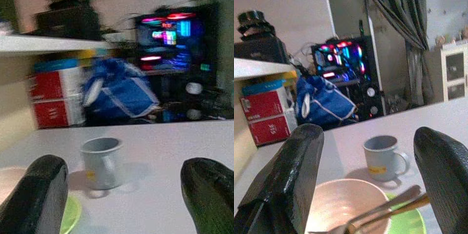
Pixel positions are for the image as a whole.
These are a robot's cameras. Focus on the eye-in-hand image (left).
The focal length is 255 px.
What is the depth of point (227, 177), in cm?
7.8
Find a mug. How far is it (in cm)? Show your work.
Pixel: (102, 162)
Endpoints: (84, 163), (120, 163)
Size in the image = 120 − 84 = 36 px
Actual size ≈ 6.5 cm
Distance from the camera = focal length × actual size ÷ size in the image = 255 × 6.5 ÷ 36 = 46.0 cm
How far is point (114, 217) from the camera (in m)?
0.38
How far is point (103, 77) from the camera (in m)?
0.96
